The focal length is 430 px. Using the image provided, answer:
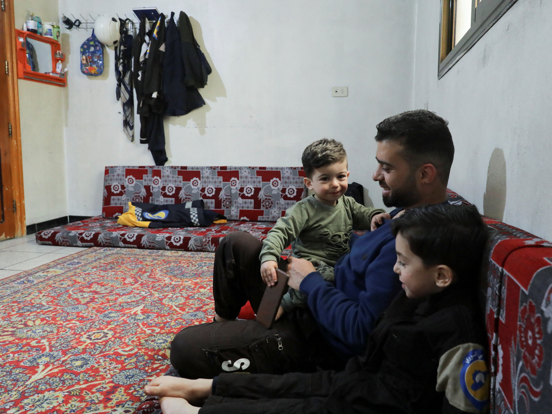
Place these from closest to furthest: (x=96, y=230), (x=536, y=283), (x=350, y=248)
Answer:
(x=536, y=283) → (x=350, y=248) → (x=96, y=230)

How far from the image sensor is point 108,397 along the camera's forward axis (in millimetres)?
1422

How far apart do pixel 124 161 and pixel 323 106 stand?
2098 mm

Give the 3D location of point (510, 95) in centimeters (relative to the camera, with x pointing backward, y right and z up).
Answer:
(-112, 62, 29)

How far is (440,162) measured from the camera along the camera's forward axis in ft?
3.75

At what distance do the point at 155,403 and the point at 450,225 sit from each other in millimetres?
992

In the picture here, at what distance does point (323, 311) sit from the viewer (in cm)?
108

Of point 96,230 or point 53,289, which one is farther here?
point 96,230

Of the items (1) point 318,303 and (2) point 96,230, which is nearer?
(1) point 318,303

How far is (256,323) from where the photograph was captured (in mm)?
1272

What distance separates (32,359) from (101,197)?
3067 mm

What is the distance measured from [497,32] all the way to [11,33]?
4126 millimetres

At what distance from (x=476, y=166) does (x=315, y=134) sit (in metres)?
2.60

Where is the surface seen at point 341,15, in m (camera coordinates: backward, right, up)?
(-3.86, 0.59, 1.73)

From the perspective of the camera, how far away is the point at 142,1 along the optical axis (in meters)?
4.14

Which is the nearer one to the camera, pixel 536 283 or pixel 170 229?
pixel 536 283

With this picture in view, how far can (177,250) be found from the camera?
347cm

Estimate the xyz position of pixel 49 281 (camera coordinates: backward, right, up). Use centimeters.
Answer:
(-268, -142, -47)

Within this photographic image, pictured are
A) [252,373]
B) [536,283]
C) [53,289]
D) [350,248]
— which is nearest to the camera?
[536,283]

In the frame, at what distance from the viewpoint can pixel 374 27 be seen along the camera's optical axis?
12.6ft

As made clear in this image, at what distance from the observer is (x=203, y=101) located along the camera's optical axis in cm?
414

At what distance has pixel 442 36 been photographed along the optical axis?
8.01ft

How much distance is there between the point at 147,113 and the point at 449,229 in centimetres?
373
